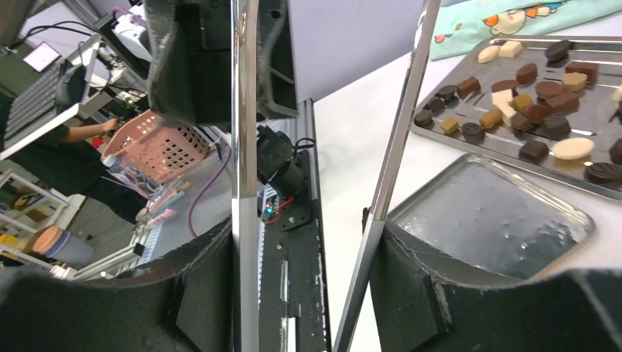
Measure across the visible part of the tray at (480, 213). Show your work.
Real size ~ 18.0 cm
Edges: (428, 183), (559, 257)
Size in pixels = sqrt((559 - 428)**2 + (257 - 183)**2) = 150 px
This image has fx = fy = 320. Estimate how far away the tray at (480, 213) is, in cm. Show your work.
Distance = focal length * real size / size in pixels = 320 * 18.0 / 150 = 38.4 cm
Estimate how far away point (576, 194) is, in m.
0.365
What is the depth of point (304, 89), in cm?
83.0
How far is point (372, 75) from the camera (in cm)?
75.5
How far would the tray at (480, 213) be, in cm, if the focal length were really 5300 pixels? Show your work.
Distance = focal length * real size / size in pixels = 5300 * 18.0 / 150 = 636.0 cm
